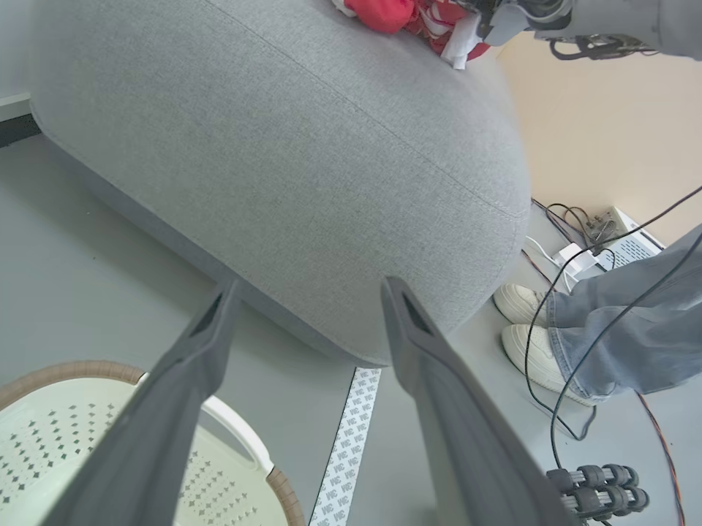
Q1. How far does the surface at column 450, row 79 lie from the point of view of this shot? A rough figure will do.
A1. Roughly 42 cm.

Q2. Depth comparison between the surface at column 479, row 115 and the surface at column 40, row 483: which is farther?
A2. The surface at column 479, row 115 lies farther out.

Q3. What's the range from the camera to the surface at column 292, row 295? A rough figure will do.
A3. It's 39 cm away.

Q4. Estimate how far the surface at column 453, row 258 lies from the surface at column 40, row 483 in the physical scene. A rough figure will do.
A4. approx 41 cm

Q5. Does the surface at column 591, row 179 or the surface at column 239, row 433 sit farther from the camera?
A5. My answer is the surface at column 591, row 179.

Q6. Length of the straight line joining the surface at column 292, row 295 and the surface at column 479, row 115? A rough figure will do.
A6. Approximately 28 cm.

Q7. What is the depth value of the surface at column 453, row 258? A rough figure will do.
A7. Close to 35 cm.

Q8. what is distance between the surface at column 591, row 179 and the surface at column 239, row 433
A rough figure will do.
A8. Just about 155 cm.

